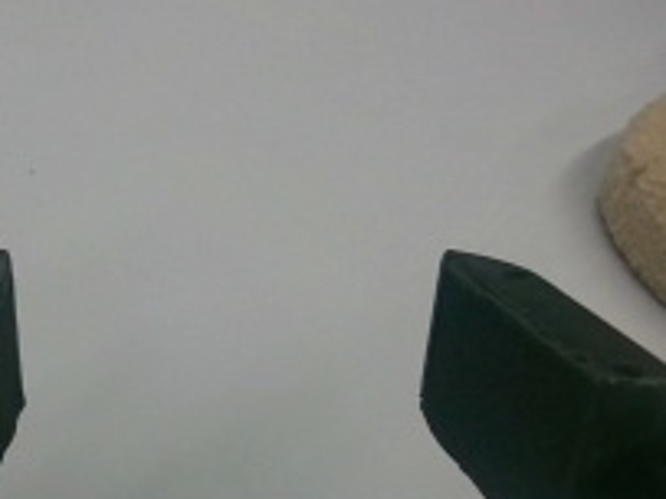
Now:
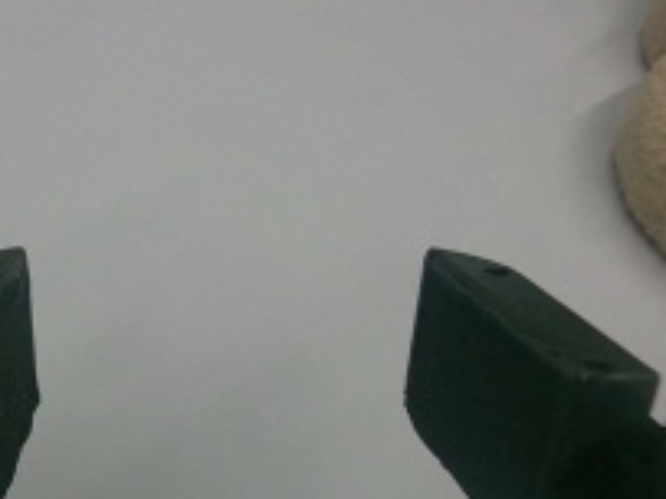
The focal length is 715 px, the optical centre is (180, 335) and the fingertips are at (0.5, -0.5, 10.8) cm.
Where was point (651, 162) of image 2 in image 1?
[633, 183]
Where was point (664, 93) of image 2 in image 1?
[663, 104]
